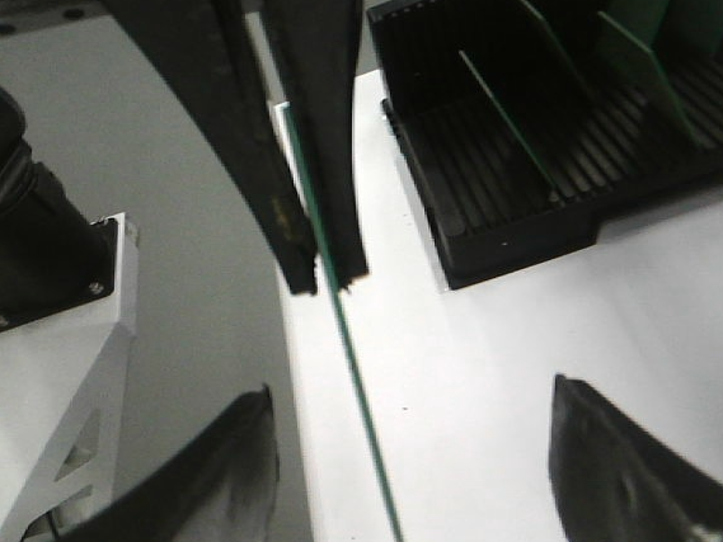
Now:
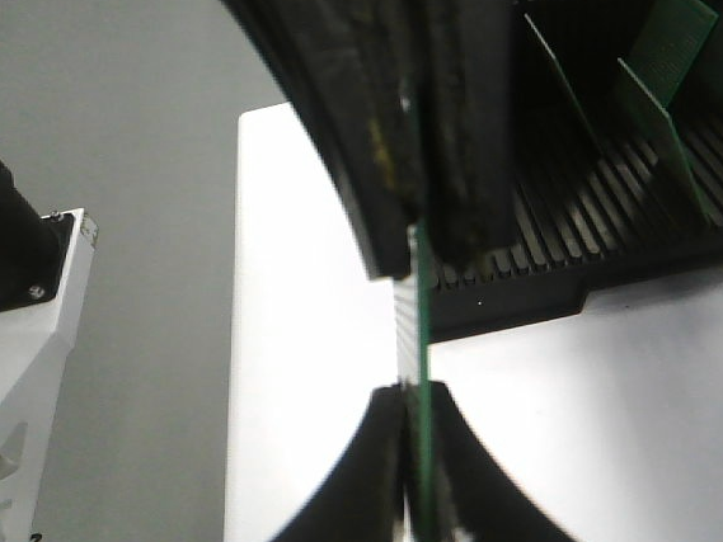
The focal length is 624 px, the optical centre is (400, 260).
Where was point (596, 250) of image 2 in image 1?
[602, 183]
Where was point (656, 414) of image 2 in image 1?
[673, 318]
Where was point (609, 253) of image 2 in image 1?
[614, 184]
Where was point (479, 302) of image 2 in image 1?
[504, 243]
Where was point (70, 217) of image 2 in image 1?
[114, 222]
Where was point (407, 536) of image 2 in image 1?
moved
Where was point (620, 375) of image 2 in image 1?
[637, 290]
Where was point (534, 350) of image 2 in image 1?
[558, 280]
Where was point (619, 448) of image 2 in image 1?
[644, 350]
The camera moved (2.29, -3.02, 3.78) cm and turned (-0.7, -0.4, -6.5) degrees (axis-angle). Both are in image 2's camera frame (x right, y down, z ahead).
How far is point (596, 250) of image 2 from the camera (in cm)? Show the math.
Same point in image 1: (602, 183)
Lens distortion: small
Corrected for the turn = (602, 183) rotated by (0.7, 0.4, 6.5) degrees = (615, 199)
Disparity in y = 199 − 250 = -51 px
Pixels from centre = 199 − 260 = -61 px
Depth = (focal length × move down − pixels from centre × move ahead) ÷ disparity = (624 × (-3.02) − (-61) × 3.78) ÷ (-51) = (-1884.48 − (-230.58)) ÷ (-51) = -1653.9 ÷ (-51) = 32.4 cm
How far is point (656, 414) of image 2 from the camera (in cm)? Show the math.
Same point in image 1: (673, 318)
Lens distortion: small
Corrected for the turn = (673, 318) rotated by (0.7, 0.4, 6.5) degrees = (670, 341)
Disparity in y = 341 − 414 = -73 px
Pixels from centre = 341 − 260 = 81 px
Depth = (focal length × move down − pixels from centre × move ahead) ÷ disparity = (624 × (-3.02) − 81 × 3.78) ÷ (-73) = (-1884.48 − 306.18) ÷ (-73) = -2190.66 ÷ (-73) = 30.0 cm
